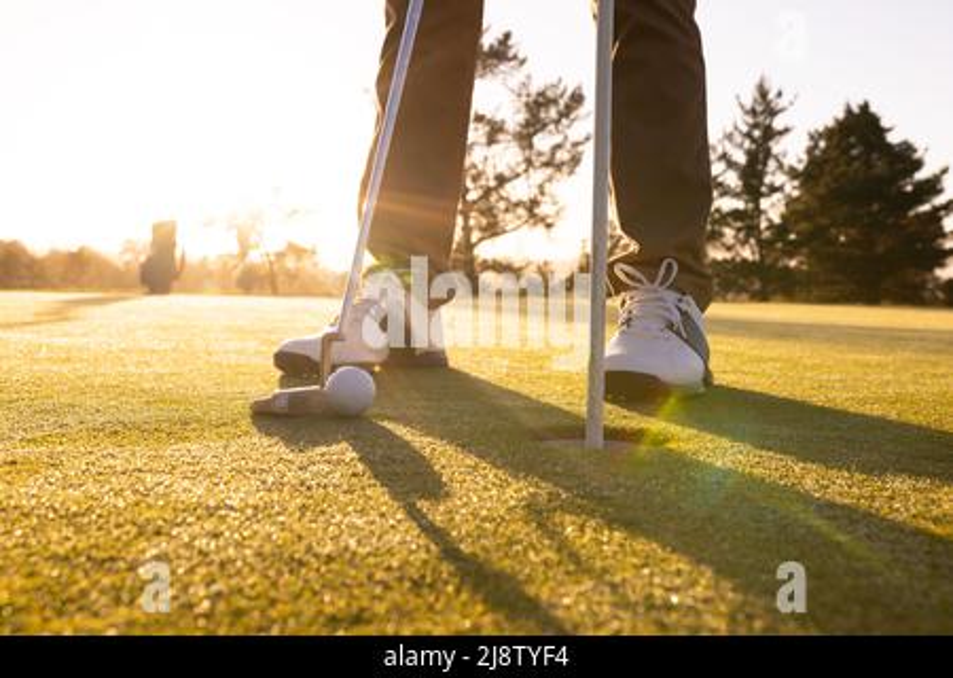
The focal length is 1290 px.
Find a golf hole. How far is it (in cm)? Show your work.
Pixel: (581, 441)
Opposite edges: (536, 437), (640, 439)
Apparent size = sqrt((640 - 536)^2 + (439 - 437)^2) = 104 px
Actual size: about 10.4 cm
Depth = focal length * actual size / apparent size = 1290 * 10.4 / 104 = 129.0 cm
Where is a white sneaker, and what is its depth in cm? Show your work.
Pixel: (361, 344)
Opposite edges: (276, 352), (441, 337)
Apparent size = sqrt((441 - 276)^2 + (352 - 337)^2) = 166 px
Actual size: about 21.9 cm
Depth = focal length * actual size / apparent size = 1290 * 21.9 / 166 = 170.2 cm
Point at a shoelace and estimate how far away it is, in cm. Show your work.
Pixel: (649, 299)
Opposite edges: (630, 265), (661, 329)
Apparent size = sqrt((661 - 630)^2 + (329 - 265)^2) = 71 px
Actual size: about 8.8 cm
Depth = focal length * actual size / apparent size = 1290 * 8.8 / 71 = 159.9 cm
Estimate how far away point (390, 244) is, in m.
1.806
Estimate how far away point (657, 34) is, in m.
1.600
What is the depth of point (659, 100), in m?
1.609
